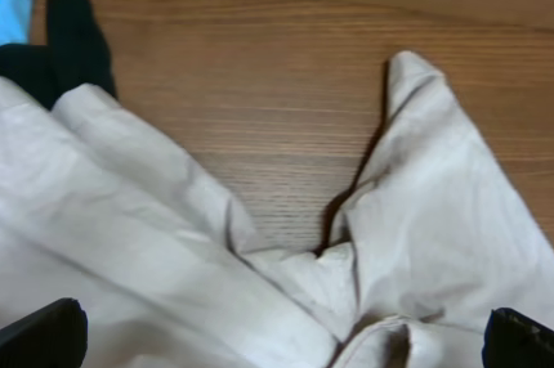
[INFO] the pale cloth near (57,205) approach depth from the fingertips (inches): 7.1
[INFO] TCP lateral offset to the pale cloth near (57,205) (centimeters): 16.1 to the left
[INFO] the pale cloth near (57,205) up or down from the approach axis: down
